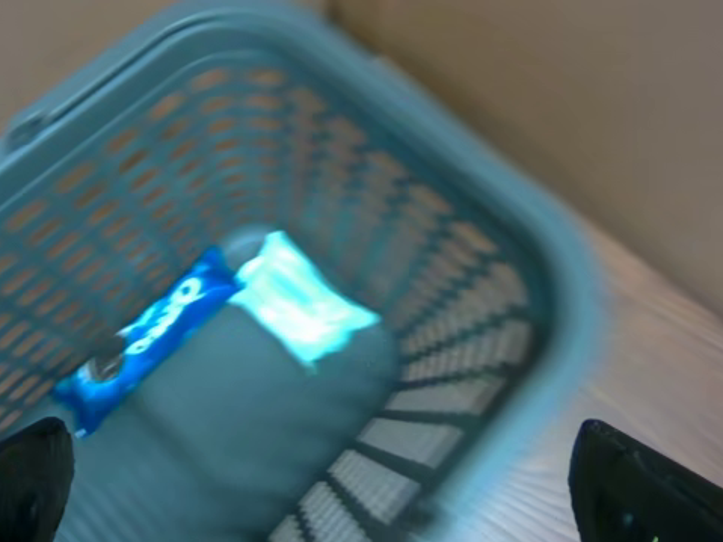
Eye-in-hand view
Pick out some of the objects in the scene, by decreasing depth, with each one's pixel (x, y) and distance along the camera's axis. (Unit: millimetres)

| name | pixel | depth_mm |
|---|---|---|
| white and teal packet | [283, 290] | 478 |
| blue snack packet | [163, 326] | 450 |

